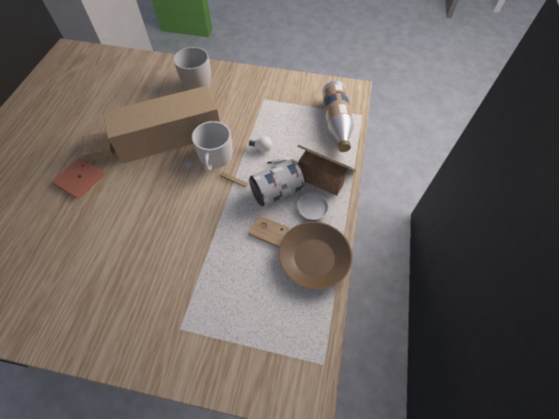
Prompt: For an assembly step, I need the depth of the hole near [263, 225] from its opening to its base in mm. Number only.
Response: 5

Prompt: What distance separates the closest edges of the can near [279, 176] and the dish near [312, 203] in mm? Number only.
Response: 12

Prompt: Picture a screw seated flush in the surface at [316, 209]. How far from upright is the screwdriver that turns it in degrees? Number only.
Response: 0

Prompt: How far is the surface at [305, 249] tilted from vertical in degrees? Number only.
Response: 90

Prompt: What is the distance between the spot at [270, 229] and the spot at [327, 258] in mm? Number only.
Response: 137

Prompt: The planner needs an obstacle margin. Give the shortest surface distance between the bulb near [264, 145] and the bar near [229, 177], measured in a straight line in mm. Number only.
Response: 93

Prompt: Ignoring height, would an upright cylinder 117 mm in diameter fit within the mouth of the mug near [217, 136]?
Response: no

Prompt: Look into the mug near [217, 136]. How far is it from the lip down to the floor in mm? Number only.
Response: 69

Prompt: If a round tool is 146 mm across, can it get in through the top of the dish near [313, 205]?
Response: no

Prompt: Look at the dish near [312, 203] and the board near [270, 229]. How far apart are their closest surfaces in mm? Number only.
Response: 41

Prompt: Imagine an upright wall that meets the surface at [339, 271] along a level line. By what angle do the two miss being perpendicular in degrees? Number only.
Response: 35

